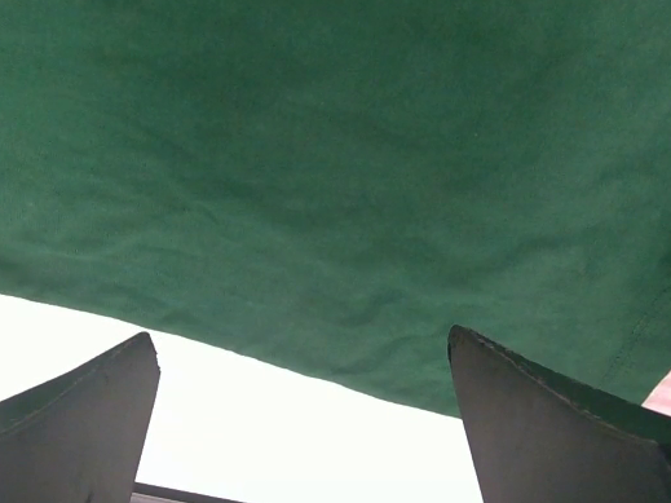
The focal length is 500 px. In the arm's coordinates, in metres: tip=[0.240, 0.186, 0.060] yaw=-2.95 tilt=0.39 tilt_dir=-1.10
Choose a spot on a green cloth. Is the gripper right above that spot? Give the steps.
Green cloth: pixel (304, 168)
Spot straight below the gripper: (320, 264)
Error right in the picture ≈ -0.006 m
Error up in the picture ≈ 0.038 m
Picture right, in the arm's axes = (cos(yaw), sin(yaw)) = (cos(-2.95), sin(-2.95)) = (-0.982, -0.190)
Picture up, in the arm's axes = (-sin(yaw), cos(yaw)) = (0.190, -0.982)
Move = error right × picture right + error up × picture up = -0.006 × (-0.982, -0.190) + 0.038 × (0.190, -0.982) = (0.013, -0.036) m
New position = tip + move = (0.240, 0.186) + (0.013, -0.036) = (0.253, 0.150) m
Distance to move = √(0.013² + (-0.036)²) = 0.038 m
Lined up (within 0.02 m)? 0.038 ≥ 0.02, so no
